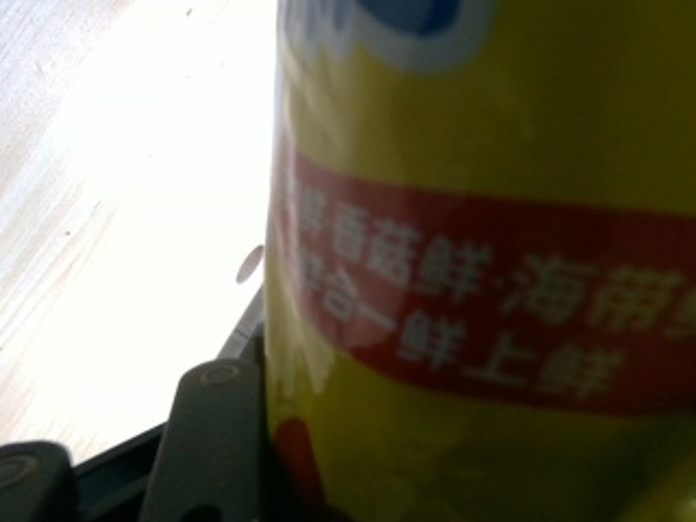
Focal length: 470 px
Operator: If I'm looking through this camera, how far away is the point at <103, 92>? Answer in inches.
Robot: 8.7 in.
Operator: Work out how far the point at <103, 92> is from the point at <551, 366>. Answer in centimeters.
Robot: 23.2 cm.
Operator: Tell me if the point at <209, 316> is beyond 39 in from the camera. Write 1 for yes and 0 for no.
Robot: 0
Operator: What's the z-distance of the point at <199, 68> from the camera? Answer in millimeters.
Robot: 271 mm.
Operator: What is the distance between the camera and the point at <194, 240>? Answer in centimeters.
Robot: 38.7 cm.
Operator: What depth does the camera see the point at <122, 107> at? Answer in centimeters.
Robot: 23.7 cm.
